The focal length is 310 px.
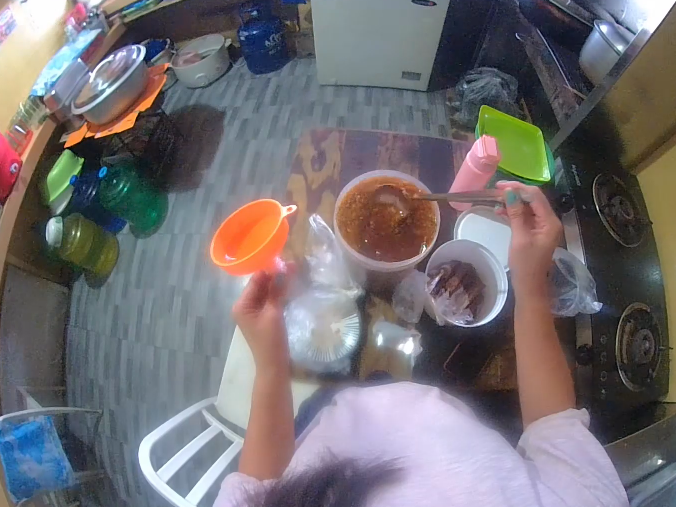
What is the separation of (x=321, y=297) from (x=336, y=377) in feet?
0.54

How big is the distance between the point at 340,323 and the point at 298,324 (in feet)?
0.32

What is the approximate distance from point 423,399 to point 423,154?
62.3 centimetres

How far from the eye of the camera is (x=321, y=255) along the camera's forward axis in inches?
24.45

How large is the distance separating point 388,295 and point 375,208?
226 mm

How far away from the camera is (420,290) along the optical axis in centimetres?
55.1

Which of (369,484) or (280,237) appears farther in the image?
(280,237)

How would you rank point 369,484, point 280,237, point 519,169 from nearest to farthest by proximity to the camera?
point 369,484 → point 280,237 → point 519,169

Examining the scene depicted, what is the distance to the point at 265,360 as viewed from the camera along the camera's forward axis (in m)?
0.32

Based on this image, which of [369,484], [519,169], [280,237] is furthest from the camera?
[519,169]

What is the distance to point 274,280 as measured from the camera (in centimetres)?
33.6

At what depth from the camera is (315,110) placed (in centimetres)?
172.8

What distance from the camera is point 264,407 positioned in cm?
31.7

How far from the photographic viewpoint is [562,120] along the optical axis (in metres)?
0.70

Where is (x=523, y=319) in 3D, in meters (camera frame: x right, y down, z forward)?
(0.211, 0.073, 0.299)

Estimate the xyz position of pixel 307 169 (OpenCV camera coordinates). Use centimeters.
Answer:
(-7.9, -21.4, 76.3)

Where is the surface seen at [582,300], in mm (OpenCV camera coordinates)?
(500, 91, 480)

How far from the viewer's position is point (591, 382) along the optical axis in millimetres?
466

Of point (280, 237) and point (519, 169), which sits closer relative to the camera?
point (280, 237)

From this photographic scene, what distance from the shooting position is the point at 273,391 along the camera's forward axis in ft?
1.05

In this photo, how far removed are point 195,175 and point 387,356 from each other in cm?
148.8

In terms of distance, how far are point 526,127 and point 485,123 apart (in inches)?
4.74
